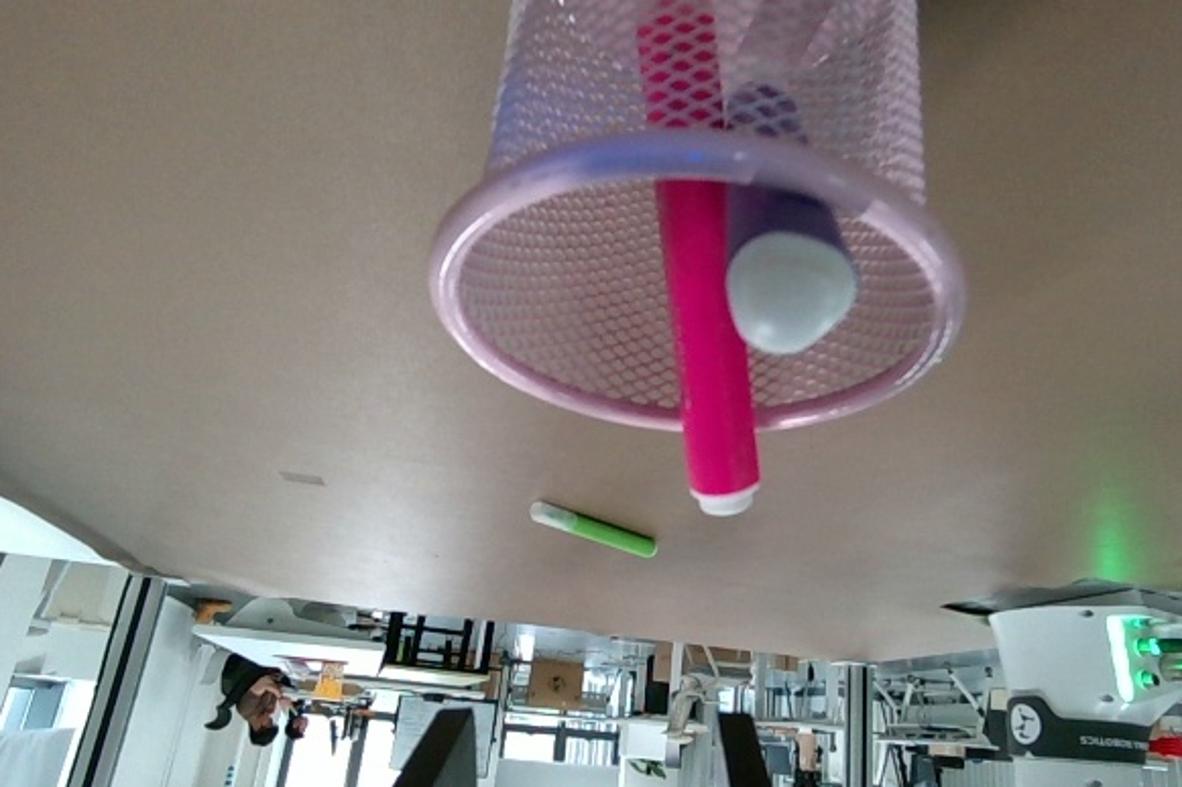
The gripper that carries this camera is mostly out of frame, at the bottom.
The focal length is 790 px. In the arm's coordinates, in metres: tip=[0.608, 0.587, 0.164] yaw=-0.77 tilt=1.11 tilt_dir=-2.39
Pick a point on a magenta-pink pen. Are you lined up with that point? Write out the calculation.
Magenta-pink pen: pixel (698, 283)
Where the gripper would land if it went straight down: (663, 130)
Offset right in the image ≈ 0.012 m
Offset up in the image ≈ 0.055 m (measured in the arm's xy plane; from this camera angle, the point appears below the landing spot)
Image right, in the arm's axes = (cos(yaw), sin(yaw)) = (cos(-0.77), sin(-0.77)) = (0.718, -0.696)
Image up, in the arm's axes = (-sin(yaw), cos(yaw)) = (0.696, 0.718)
Move = offset right * image right + offset up * image up = 0.012 * (0.718, -0.696) + 0.055 * (0.696, 0.718) = (0.047, 0.031) m
Goal = tip + move = (0.608, 0.587) + (0.047, 0.031) = (0.655, 0.618) m
Length of the move = sqrt(0.047^2 + 0.031^2) = 0.056 m
Lined up (within 0.02 m)? 0.056 >= 0.02, so no
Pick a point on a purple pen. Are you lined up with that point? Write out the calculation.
Purple pen: pixel (780, 253)
Where the gripper would land if it went straight down: (663, 130)
Offset right in the image ≈ 0.022 m
Offset up in the image ≈ 0.088 m (measured in the arm's xy plane; from this camera angle, the point appears below the landing spot)
Image right, in the arm's axes = (cos(yaw), sin(yaw)) = (cos(-0.77), sin(-0.77)) = (0.718, -0.696)
Image up, in the arm's axes = (-sin(yaw), cos(yaw)) = (0.696, 0.718)
Move = offset right * image right + offset up * image up = 0.022 * (0.718, -0.696) + 0.088 * (0.696, 0.718) = (0.077, 0.048) m
Goal = tip + move = (0.608, 0.587) + (0.077, 0.048) = (0.685, 0.635) m
Length of the move = sqrt(0.077^2 + 0.048^2) = 0.091 m
Lined up (within 0.02 m)? 0.091 >= 0.02, so no
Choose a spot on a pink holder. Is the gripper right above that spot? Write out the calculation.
Pink holder: pixel (588, 157)
Where the gripper would land if it went straight down: (663, 130)
Offset right in the image ≈ -0.004 m
Offset up in the image ≈ 0.094 m (measured in the arm's xy plane; from this camera angle, the point appears below the landing spot)
Image right, in the arm's axes = (cos(yaw), sin(yaw)) = (cos(-0.77), sin(-0.77)) = (0.718, -0.696)
Image up, in the arm's axes = (-sin(yaw), cos(yaw)) = (0.696, 0.718)
Move = offset right * image right + offset up * image up = -0.004 * (0.718, -0.696) + 0.094 * (0.696, 0.718) = (0.063, 0.070) m
Goal = tip + move = (0.608, 0.587) + (0.063, 0.070) = (0.671, 0.657) m
Length of the move = sqrt(0.063^2 + 0.070^2) = 0.094 m
Lined up (within 0.02 m)? 0.094 >= 0.02, so no
